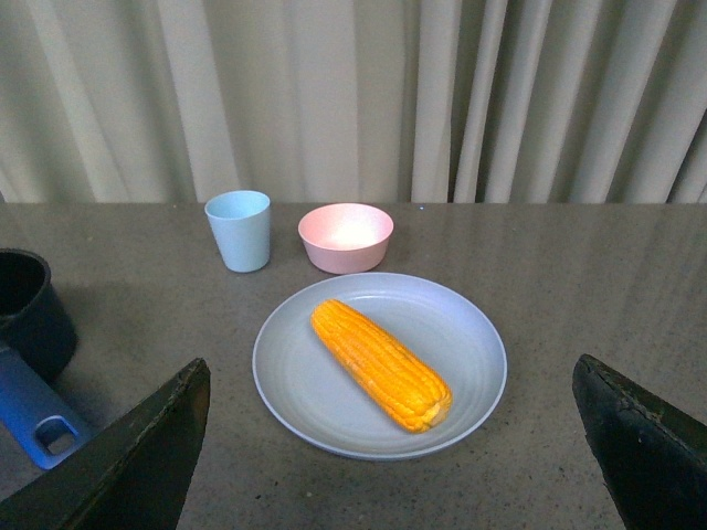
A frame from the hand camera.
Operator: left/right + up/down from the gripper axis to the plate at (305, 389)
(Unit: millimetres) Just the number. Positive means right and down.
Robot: (-51, 211)
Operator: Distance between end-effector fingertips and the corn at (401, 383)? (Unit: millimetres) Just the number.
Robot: 247
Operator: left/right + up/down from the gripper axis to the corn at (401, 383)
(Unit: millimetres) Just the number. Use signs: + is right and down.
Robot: (28, 174)
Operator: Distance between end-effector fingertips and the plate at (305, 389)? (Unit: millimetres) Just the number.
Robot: 298
